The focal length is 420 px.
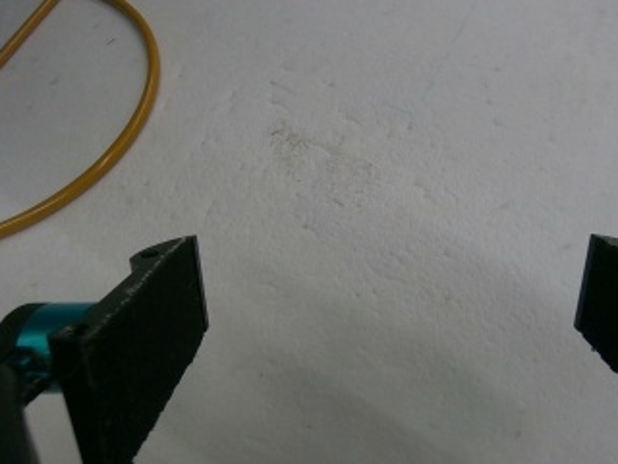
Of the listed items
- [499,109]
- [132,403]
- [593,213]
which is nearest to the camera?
[132,403]

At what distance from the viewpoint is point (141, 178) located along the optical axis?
0.566 feet

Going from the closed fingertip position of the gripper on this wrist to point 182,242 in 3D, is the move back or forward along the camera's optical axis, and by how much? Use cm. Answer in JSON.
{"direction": "back", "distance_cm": 2.0}

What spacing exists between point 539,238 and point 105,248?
162 millimetres

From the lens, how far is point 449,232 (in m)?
0.155

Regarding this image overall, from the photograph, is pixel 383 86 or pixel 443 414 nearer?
pixel 443 414

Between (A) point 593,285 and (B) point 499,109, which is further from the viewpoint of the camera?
(B) point 499,109

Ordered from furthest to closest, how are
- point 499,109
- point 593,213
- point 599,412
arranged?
point 499,109 → point 593,213 → point 599,412

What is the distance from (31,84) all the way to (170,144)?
75 millimetres

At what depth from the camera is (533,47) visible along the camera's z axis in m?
0.193

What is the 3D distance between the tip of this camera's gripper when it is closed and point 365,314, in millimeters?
38

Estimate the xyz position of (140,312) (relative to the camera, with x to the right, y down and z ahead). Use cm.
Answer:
(-2.9, 1.4, 7.4)

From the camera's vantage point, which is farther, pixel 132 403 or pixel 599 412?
pixel 599 412

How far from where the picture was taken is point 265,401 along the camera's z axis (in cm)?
13.4

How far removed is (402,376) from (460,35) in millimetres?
162

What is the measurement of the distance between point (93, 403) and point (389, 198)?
12.4 cm

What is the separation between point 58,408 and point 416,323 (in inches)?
4.24

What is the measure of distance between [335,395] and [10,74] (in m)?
0.200

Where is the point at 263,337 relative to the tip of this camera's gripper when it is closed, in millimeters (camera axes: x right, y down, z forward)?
(-33, 27, 31)

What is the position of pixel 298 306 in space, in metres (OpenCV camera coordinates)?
(-0.003, 0.026, 0.146)

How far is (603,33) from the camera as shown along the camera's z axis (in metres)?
0.196

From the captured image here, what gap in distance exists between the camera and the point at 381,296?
146 mm

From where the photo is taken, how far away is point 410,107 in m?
0.181

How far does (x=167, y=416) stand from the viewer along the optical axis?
13.3 cm

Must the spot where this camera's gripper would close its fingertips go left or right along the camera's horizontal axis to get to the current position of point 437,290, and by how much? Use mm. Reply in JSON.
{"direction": "right", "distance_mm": 27}

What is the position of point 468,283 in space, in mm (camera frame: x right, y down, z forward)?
(57, 18, 146)

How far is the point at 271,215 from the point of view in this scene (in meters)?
0.162
